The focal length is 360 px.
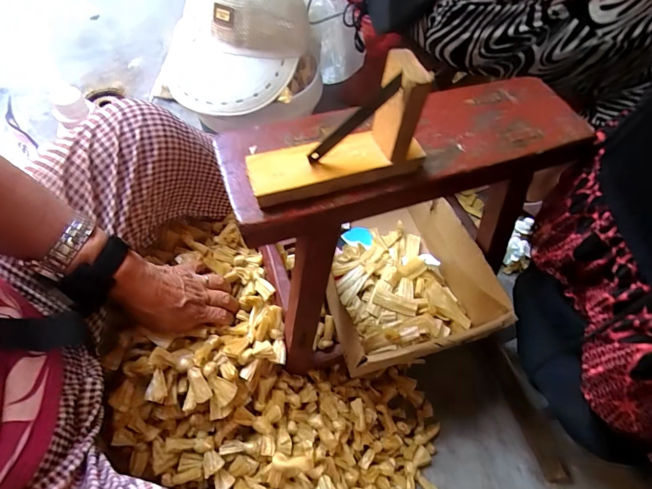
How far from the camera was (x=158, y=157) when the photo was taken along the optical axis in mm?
437

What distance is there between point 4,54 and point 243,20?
143.2 centimetres

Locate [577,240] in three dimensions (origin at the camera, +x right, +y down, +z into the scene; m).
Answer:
(0.272, -0.005, 0.385)

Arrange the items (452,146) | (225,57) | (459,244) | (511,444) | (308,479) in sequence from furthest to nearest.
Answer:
(225,57) > (511,444) > (459,244) > (308,479) > (452,146)

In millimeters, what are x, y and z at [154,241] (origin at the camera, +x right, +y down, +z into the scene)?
(-249, -5, 516)

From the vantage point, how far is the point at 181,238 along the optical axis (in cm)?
50.7

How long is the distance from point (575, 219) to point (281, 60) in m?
0.491

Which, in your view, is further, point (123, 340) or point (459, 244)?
point (459, 244)

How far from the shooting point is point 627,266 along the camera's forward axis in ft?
1.064

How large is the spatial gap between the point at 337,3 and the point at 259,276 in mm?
606

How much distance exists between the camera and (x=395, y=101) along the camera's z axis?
0.279 meters

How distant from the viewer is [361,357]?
0.418 m

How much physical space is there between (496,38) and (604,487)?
745 mm

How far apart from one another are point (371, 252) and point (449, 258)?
126mm

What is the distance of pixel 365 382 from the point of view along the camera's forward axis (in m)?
0.583

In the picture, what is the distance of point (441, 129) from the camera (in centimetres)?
36.8

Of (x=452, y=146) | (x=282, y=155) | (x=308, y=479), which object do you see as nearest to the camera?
(x=282, y=155)

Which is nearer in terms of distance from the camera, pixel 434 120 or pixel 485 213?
pixel 434 120

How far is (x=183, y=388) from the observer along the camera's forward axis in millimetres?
415

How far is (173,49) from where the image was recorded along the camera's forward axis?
0.880 meters

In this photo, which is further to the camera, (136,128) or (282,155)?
(136,128)

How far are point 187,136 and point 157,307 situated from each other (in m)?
0.228

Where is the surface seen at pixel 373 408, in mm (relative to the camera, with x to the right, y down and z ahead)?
(75, 258, 559)
